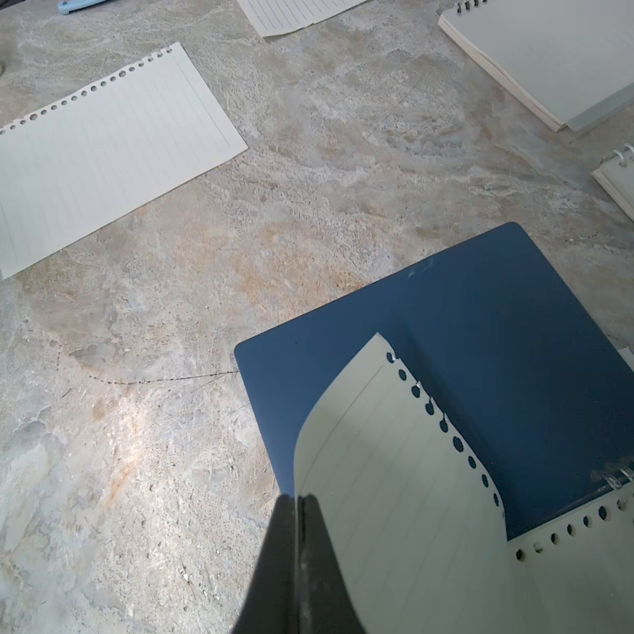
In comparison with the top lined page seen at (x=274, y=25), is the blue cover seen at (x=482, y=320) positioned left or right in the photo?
right
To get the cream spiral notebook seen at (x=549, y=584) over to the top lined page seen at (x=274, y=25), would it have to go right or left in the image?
left
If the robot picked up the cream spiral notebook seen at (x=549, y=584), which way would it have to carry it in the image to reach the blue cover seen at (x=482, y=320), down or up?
up
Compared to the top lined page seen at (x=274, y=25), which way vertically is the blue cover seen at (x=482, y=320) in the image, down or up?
down
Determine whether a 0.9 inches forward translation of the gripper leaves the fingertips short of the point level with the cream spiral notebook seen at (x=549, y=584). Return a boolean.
true
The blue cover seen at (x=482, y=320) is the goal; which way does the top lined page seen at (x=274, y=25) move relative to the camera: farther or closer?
closer
